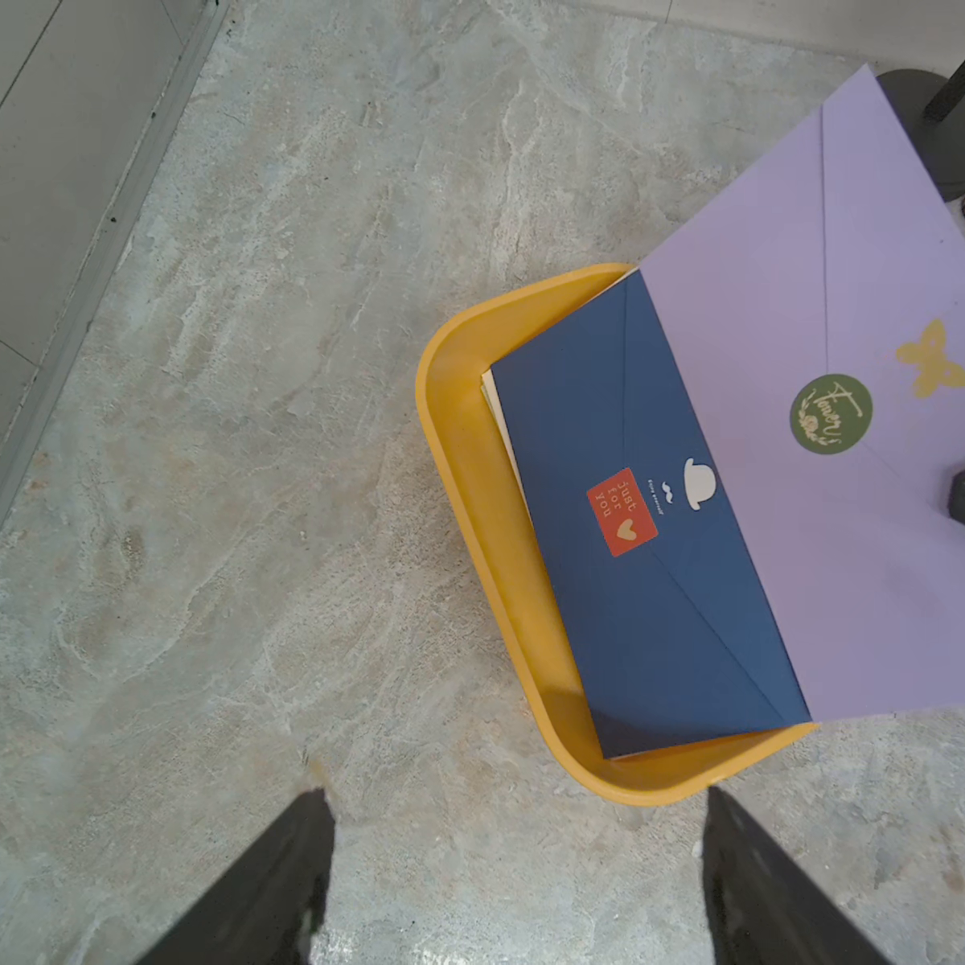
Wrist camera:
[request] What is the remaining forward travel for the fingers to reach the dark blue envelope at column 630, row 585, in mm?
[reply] About 178 mm along the axis.
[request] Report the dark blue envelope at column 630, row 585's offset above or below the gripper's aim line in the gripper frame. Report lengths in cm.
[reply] The up/down offset of the dark blue envelope at column 630, row 585 from the tool axis, in the tool frame, is 8.0 cm down.
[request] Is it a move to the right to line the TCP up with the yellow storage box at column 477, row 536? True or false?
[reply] False.
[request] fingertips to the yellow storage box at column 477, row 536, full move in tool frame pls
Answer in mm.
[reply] In the end effector's own frame, reaching the yellow storage box at column 477, row 536 takes a move of 22 mm left, 50 mm down and 174 mm forward.
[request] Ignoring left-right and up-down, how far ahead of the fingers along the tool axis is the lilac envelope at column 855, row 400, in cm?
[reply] 15.3 cm or so.
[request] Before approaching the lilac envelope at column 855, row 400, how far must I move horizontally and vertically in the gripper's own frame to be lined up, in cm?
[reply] To line the gripper up with the lilac envelope at column 855, row 400 in its own frame, it should move 13.8 cm right and 2.3 cm up.
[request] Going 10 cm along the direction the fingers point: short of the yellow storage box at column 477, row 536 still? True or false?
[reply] True.
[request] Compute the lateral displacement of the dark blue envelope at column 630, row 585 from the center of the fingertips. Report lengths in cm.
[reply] For the dark blue envelope at column 630, row 585: 5.9 cm right.
